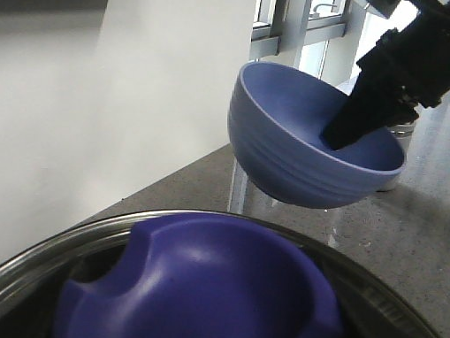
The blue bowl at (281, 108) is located 0.305 metres from the end effector's fingertips.
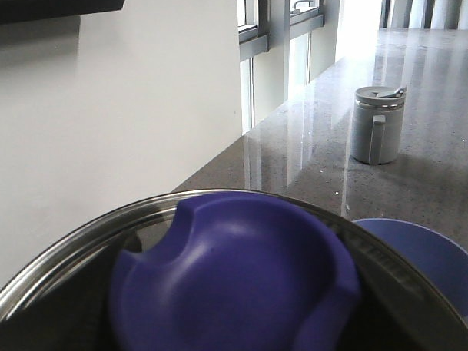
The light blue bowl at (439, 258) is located 0.388 metres from the end effector's fingertips.
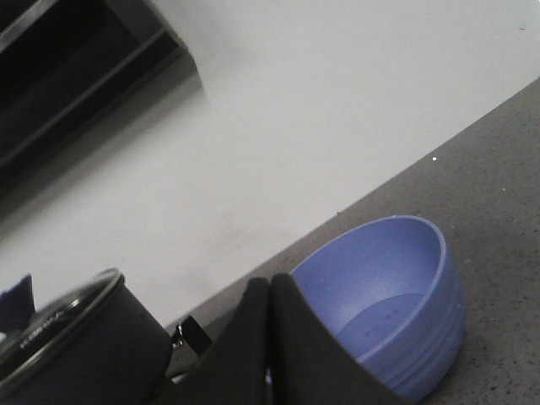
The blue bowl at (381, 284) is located 0.255 metres from the end effector's fingertips.
